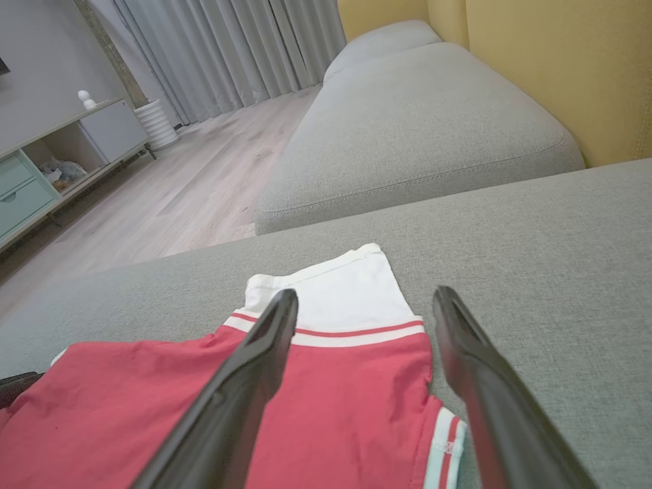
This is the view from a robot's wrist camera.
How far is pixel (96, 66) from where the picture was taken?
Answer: 2.952m
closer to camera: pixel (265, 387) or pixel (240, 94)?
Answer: Pixel (265, 387)
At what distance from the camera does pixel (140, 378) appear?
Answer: 0.270m
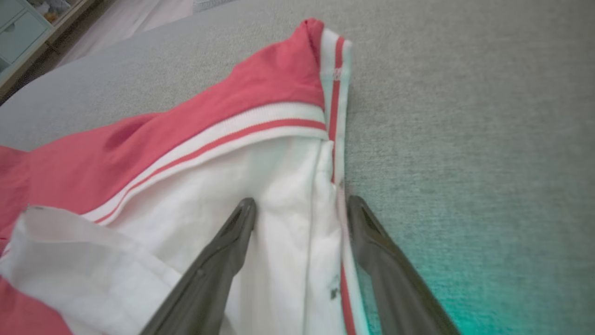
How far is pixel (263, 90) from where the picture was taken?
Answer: 0.103m
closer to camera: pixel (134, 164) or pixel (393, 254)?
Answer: Pixel (393, 254)
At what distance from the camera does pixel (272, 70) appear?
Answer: 0.107m
